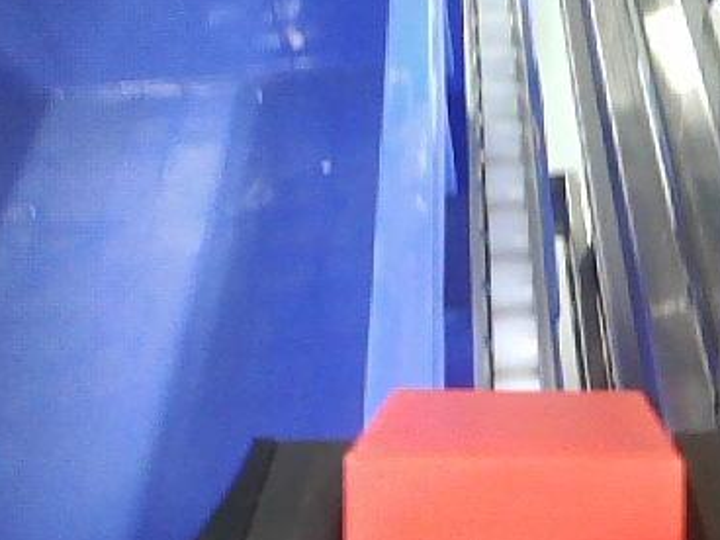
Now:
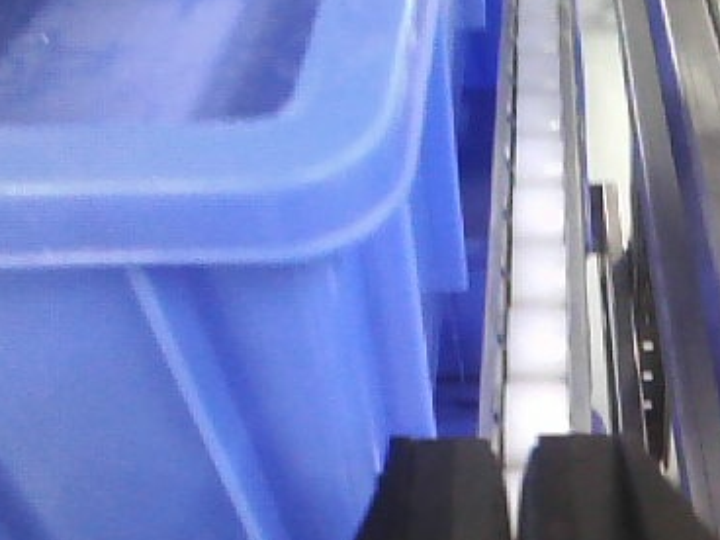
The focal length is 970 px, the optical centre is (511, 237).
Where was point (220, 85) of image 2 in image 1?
[213, 263]
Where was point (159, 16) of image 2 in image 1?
[141, 175]
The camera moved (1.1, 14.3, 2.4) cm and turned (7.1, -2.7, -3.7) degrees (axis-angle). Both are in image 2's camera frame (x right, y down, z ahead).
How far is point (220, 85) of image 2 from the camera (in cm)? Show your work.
In image 1: (213, 263)
Lens distortion: small
With the camera's turn undone = (213, 263) rotated by (-7.1, 2.7, 3.7) degrees = (255, 365)
Parallax in y = 365 - 85 = 280 px
Pixels from centre = 365 - 237 = 128 px
Depth = (focal length × move down - pixels from centre × move ahead) / parallax = (970 × 14.3 - 128 × 2.4) / 280 = (13871 - 307.2) / 280 = 13563.8 / 280 = 48.4 cm
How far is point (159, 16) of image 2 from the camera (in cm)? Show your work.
In image 1: (141, 175)
Lens distortion: small
With the camera's turn undone = (141, 175) rotated by (-7.1, 2.7, 3.7) degrees = (194, 273)
Parallax in y = 273 - 16 = 257 px
Pixels from centre = 273 - 237 = 36 px
Depth = (focal length × move down - pixels from centre × move ahead) / parallax = (970 × 14.3 - 36 × 2.4) / 257 = (13871 - 86.4) / 257 = 13784.6 / 257 = 53.6 cm
